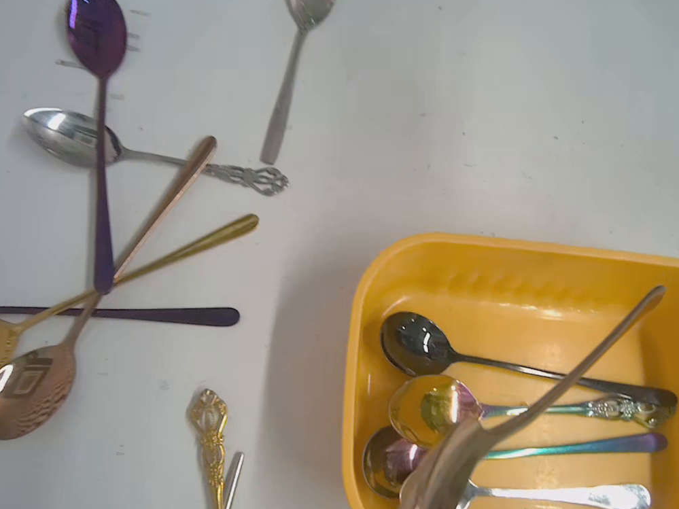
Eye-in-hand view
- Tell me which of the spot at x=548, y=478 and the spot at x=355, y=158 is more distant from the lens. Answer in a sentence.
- I'd go with the spot at x=355, y=158.
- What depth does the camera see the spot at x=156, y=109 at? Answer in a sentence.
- The camera is 35.1 cm from the spot at x=156, y=109.
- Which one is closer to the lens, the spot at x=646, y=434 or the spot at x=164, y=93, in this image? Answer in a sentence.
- The spot at x=646, y=434 sits closer.
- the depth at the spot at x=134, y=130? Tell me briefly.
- About 34.5 cm.
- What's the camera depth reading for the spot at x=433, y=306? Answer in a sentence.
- I'd estimate 31.5 cm.
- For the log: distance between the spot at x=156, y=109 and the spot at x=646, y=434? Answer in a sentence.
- It comes to 40.5 cm.
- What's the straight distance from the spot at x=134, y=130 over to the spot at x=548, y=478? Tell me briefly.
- Best guess: 36.3 cm.
